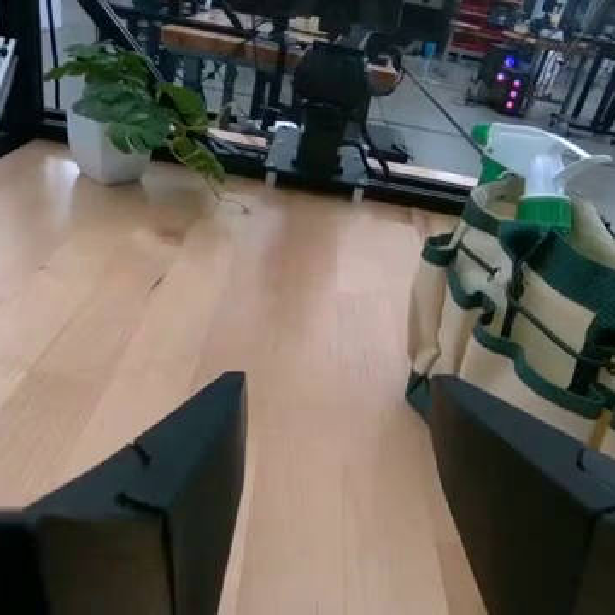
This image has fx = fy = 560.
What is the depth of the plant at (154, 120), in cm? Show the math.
Actual span ~ 17.5 cm
Edges: (69, 60), (223, 168)
Apparent span = sqrt((223 - 69)**2 + (168 - 60)**2) = 188 px
Distance = focal length * actual span / apparent span = 560 * 17.5 / 188 = 52.1 cm
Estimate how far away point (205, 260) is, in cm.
47.6
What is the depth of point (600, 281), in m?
0.224
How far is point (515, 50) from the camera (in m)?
4.515
